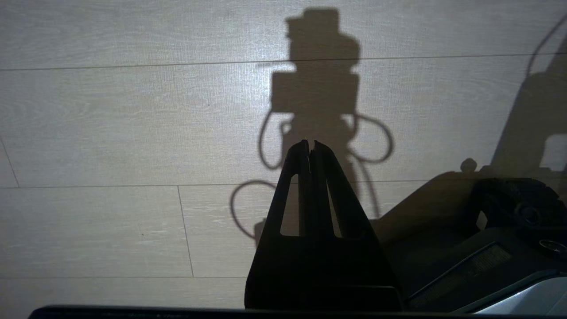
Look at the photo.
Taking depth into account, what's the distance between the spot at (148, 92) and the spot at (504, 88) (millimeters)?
About 541 millimeters.
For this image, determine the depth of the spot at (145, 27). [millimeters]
About 412 millimeters.
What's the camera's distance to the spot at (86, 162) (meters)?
About 0.486 meters.
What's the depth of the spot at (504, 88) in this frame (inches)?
About 16.9 inches.
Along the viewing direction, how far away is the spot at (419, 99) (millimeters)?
About 437 millimeters.
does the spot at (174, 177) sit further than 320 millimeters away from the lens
Yes.
